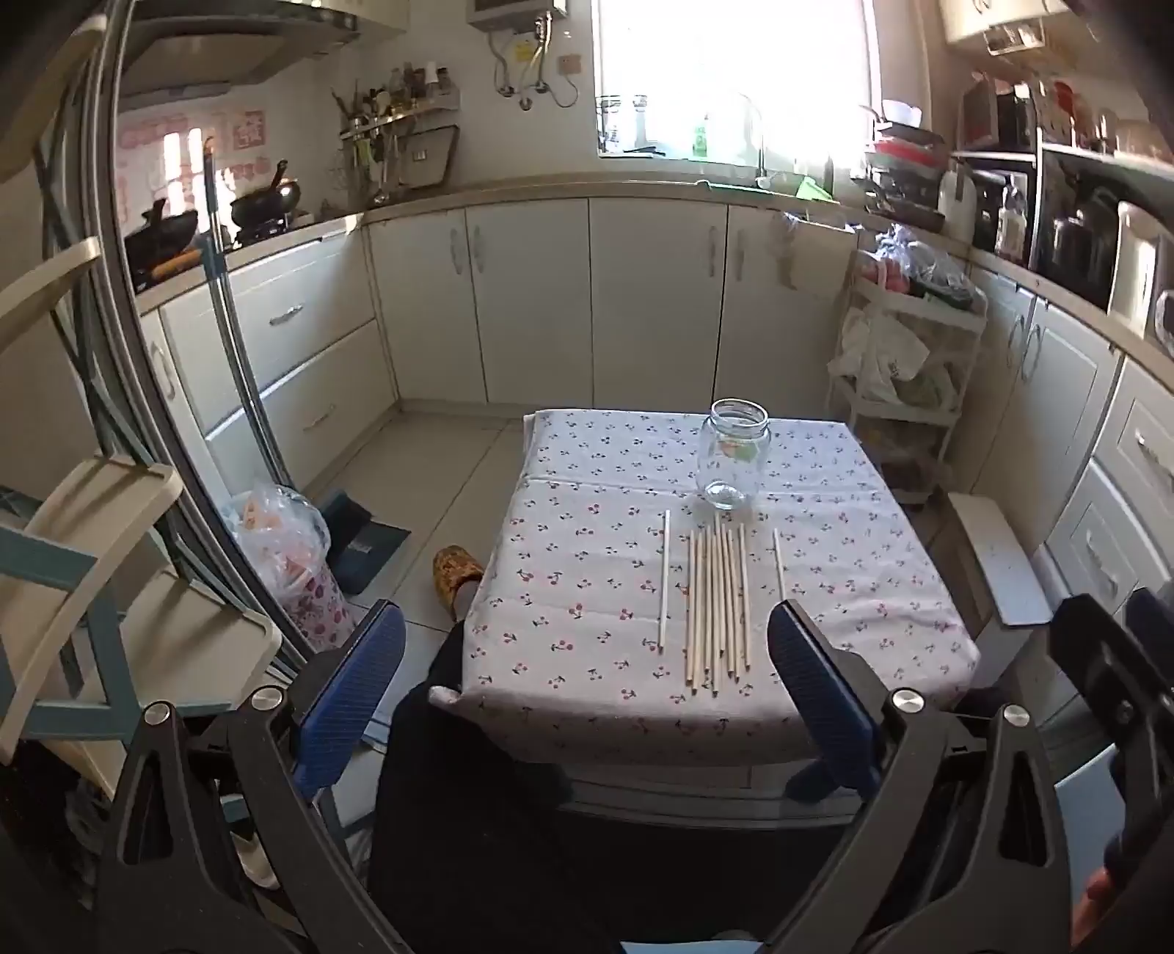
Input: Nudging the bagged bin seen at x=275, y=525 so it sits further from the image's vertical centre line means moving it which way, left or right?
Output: Left.
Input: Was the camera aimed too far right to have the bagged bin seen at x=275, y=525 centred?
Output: Yes.
